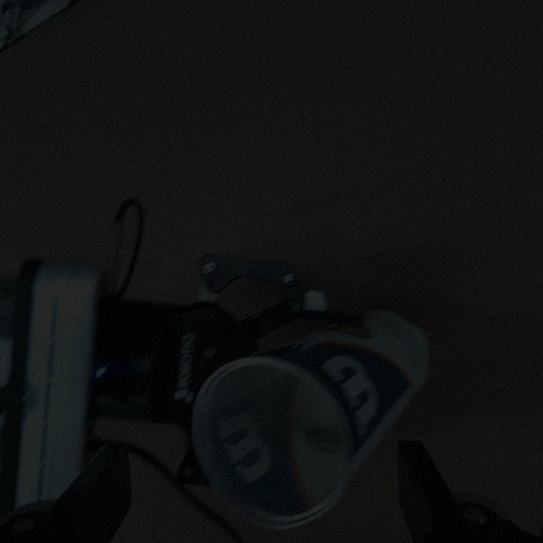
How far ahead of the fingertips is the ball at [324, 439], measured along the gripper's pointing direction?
~7.2 centimetres
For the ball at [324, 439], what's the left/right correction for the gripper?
Right by 2.8 centimetres
